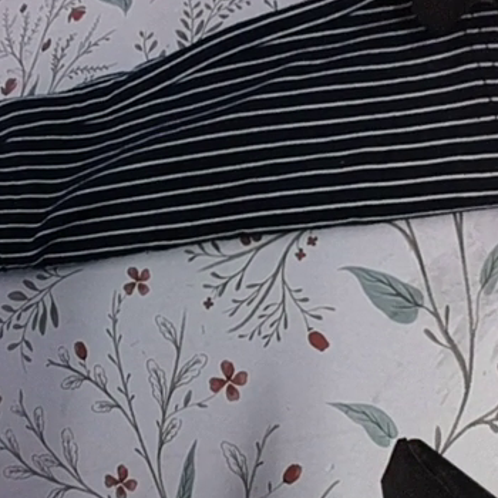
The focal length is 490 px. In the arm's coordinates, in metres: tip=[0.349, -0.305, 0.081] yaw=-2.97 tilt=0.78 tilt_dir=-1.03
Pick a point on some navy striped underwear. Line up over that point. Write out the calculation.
Navy striped underwear: pixel (322, 113)
Going straight down, the gripper lands at: (261, 425)
Offset right in the picture ≈ 0.030 m
Offset up in the picture ≈ 0.114 m
Picture right, in the arm's axes = (cos(yaw), sin(yaw)) = (cos(-2.97), sin(-2.97)) = (-0.985, -0.171)
Picture up, in the arm's axes = (-sin(yaw), cos(yaw)) = (0.171, -0.985)
Move = offset right * picture right + offset up * picture up = 0.030 * (-0.985, -0.171) + 0.114 * (0.171, -0.985) = (-0.010, -0.117) m
Target = tip + move = (0.349, -0.305) + (-0.010, -0.117) = (0.339, -0.422) m
Distance to move = sqrt((-0.010)^2 + (-0.117)^2) = 0.117 m
Lined up already (within 0.02 m)? 0.117 >= 0.02, so no
